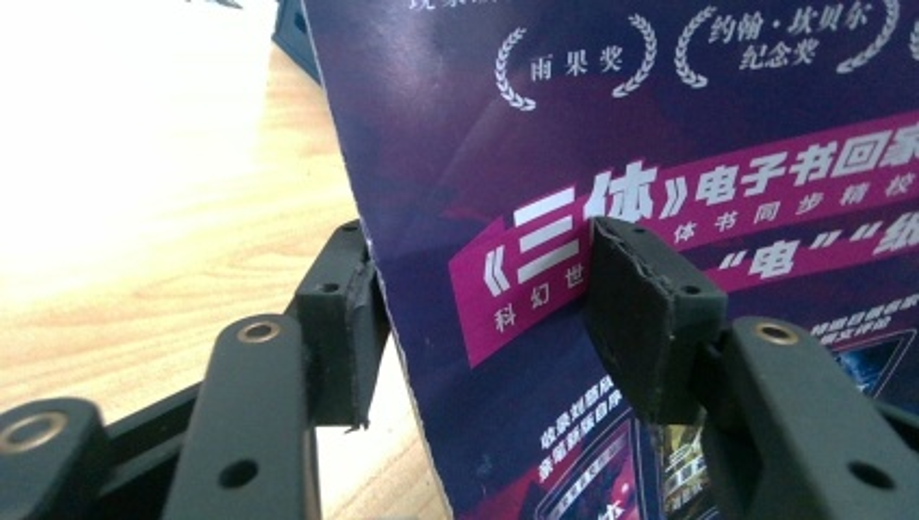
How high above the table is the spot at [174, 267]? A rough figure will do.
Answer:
About 0 millimetres
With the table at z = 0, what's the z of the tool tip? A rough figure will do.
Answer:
About 116 millimetres
